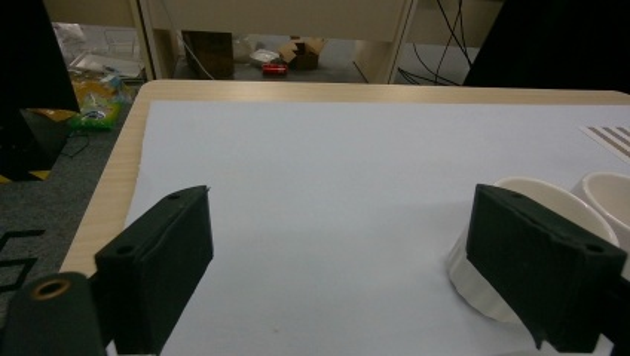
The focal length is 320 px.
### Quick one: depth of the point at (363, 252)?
22.6 centimetres

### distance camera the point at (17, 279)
86.0 centimetres

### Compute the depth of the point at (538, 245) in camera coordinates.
7.5 centimetres

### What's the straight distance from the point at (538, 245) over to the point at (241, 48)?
220.5 centimetres

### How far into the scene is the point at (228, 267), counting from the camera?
20.5 centimetres

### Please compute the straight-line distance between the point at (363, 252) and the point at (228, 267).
9.2 centimetres

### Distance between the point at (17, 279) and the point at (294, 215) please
102.6 centimetres

